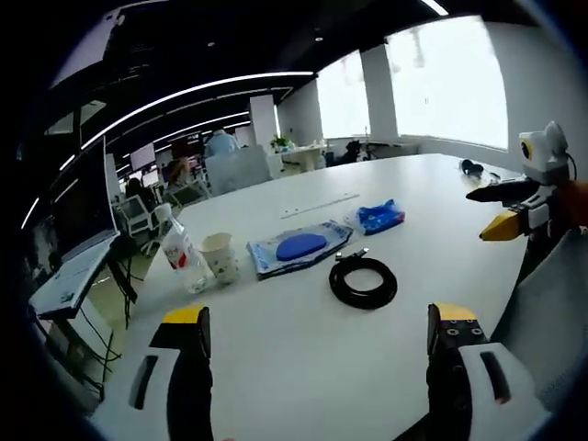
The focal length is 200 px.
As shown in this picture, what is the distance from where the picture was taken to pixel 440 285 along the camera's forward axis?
25.5cm

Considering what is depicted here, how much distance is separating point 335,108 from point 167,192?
364.8cm

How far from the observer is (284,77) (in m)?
4.13

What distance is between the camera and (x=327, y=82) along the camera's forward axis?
3568 mm

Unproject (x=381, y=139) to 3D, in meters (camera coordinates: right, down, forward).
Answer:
(1.169, -1.454, 2.875)

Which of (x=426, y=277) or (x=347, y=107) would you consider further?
(x=347, y=107)

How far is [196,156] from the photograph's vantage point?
2.78 meters

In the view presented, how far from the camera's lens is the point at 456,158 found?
1.35 meters

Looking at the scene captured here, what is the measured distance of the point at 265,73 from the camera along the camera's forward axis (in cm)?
315.5

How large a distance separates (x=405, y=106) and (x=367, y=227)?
2.83m

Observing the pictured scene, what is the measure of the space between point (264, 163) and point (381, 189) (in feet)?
3.03

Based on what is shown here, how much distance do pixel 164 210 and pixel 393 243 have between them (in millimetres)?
446

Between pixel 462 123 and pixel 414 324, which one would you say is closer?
pixel 414 324

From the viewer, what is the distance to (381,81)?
231.6cm

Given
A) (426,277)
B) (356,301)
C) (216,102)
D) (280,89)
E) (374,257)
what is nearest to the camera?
(356,301)

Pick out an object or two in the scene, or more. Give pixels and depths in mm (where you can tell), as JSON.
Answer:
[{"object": "paper cup", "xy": [220, 257], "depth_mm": 308}, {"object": "monitor", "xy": [84, 204]}, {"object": "water bottle", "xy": [182, 253]}, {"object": "coiled black cable", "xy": [364, 282]}, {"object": "white table", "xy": [303, 358], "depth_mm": 194}, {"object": "blue packet", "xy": [378, 217], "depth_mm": 473}]

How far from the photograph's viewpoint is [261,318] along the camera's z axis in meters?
0.26

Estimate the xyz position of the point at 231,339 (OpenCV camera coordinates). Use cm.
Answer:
(-11.4, 16.0, 22.4)
